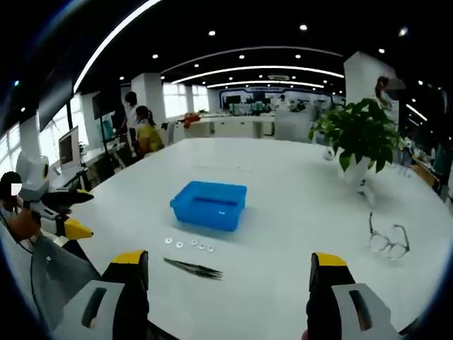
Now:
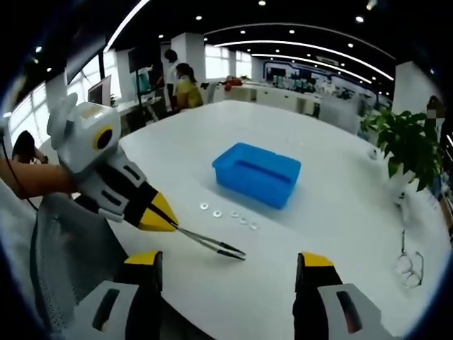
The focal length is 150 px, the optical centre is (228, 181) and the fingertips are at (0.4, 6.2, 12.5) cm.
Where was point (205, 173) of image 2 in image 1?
[167, 213]
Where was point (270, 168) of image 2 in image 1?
[220, 197]
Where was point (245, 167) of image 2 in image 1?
[199, 201]
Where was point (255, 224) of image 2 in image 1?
[212, 248]
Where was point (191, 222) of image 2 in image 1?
[159, 255]
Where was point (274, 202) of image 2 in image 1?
[226, 226]
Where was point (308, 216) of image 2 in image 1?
[261, 231]
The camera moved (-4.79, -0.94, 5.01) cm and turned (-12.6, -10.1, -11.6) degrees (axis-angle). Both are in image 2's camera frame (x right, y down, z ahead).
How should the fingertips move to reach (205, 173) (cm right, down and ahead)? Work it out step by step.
In image 1: (167, 213)
Lens distortion: too large to triangulate
Depth ≈ 36.2 cm
Right of the camera ≈ -5.4 cm
Down from the camera ≈ -1.8 cm
Offset = (right, down, depth) - fingertips = (-5.4, -1.8, 36.2) - (0.4, 6.2, 12.5) = (-5.8, -8.0, 23.7) cm
Between the fingers? no
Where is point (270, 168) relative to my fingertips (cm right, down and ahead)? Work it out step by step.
In image 1: (220, 197)
Lens distortion: too large to triangulate
Depth ≈ 35.7 cm
Right of the camera ≈ 10.5 cm
Down from the camera ≈ -3.2 cm
Offset = (right, down, depth) - fingertips = (10.5, -3.2, 35.7) - (0.4, 6.2, 12.5) = (10.1, -9.4, 23.2) cm
Between the fingers? no
